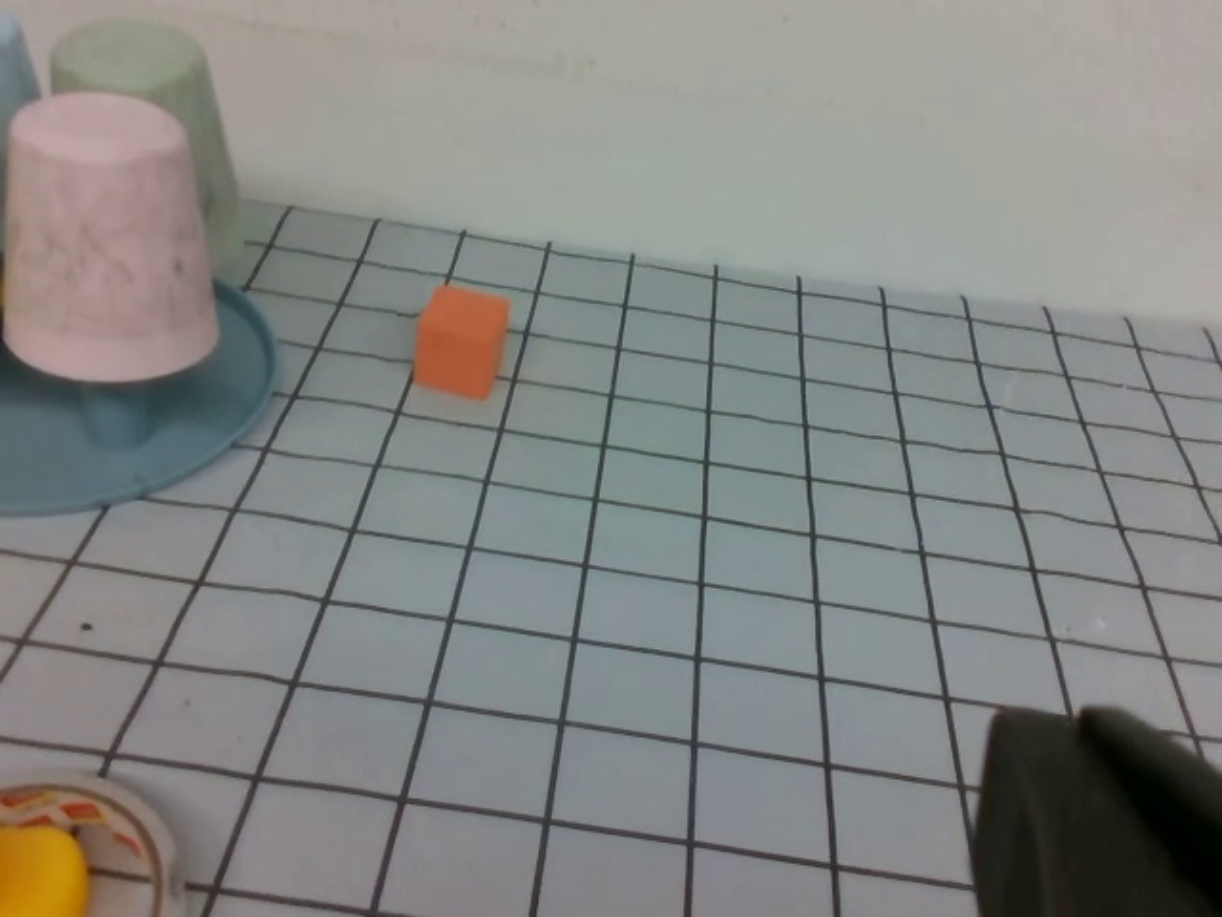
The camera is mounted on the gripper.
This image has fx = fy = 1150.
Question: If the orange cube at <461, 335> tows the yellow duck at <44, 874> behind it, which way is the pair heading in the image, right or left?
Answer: right

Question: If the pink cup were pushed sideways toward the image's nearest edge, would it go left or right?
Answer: left

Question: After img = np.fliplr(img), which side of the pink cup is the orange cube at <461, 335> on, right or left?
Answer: left

